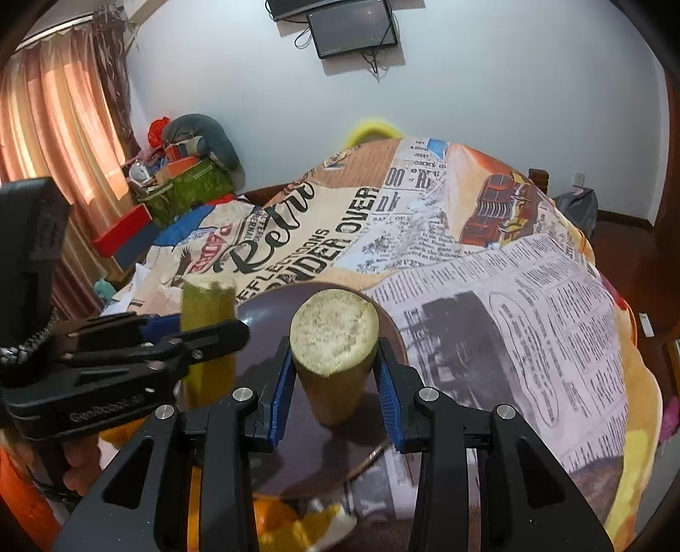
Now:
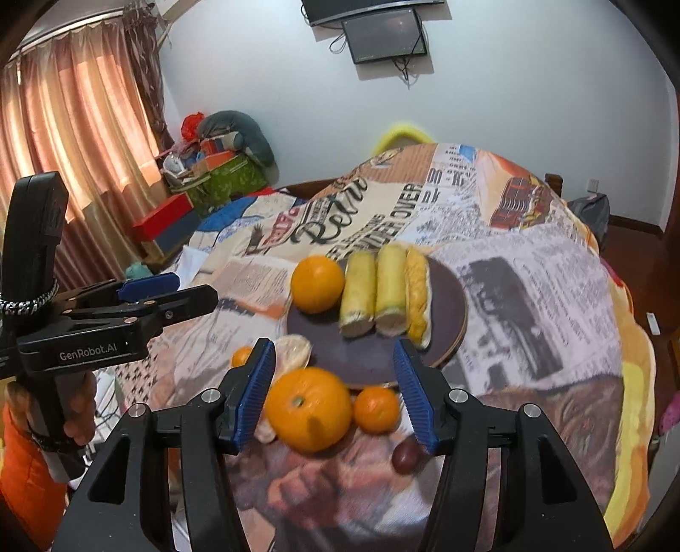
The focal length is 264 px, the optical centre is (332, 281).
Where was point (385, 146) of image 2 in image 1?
[352, 144]
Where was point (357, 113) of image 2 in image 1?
[323, 111]
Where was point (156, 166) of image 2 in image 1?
[122, 174]
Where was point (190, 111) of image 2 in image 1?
[156, 116]
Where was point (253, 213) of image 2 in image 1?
[209, 224]
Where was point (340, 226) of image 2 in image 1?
[275, 246]
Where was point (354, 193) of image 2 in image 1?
[297, 203]
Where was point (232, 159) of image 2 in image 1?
[195, 164]
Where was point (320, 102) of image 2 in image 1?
[285, 101]
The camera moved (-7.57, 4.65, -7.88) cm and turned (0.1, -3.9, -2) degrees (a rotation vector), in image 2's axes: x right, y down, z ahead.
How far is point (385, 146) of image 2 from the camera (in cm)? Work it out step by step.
Same point in image 1: (352, 144)
Lens distortion: too large to triangulate
Depth by eye ≈ 136.0 cm
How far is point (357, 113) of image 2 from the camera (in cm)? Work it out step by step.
Same point in image 1: (323, 111)
Lens distortion: too large to triangulate
Depth by eye ≈ 129.6 cm
